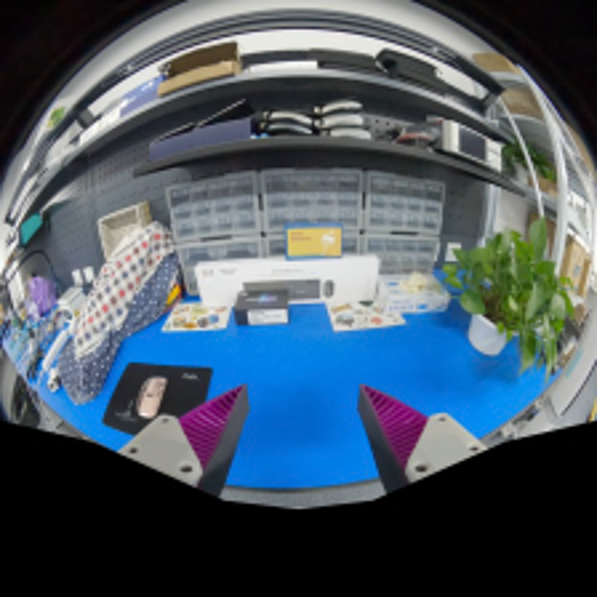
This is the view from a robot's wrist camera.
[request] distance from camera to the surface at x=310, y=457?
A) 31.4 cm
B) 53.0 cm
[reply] A
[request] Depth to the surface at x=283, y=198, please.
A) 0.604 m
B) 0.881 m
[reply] A
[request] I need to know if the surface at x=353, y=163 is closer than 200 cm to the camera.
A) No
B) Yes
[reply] B
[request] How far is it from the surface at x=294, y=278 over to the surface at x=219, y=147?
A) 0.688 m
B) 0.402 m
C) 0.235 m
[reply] B
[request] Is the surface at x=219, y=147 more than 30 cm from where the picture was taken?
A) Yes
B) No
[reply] A
